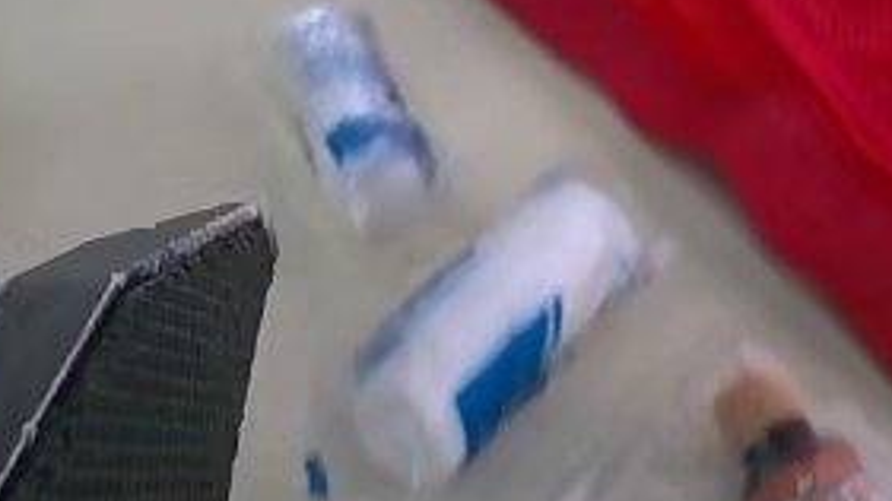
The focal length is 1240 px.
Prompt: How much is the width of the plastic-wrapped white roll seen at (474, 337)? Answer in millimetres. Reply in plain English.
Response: It measures about 36 millimetres.

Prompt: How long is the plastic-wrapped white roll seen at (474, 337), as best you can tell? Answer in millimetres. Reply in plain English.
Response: Approximately 86 millimetres.

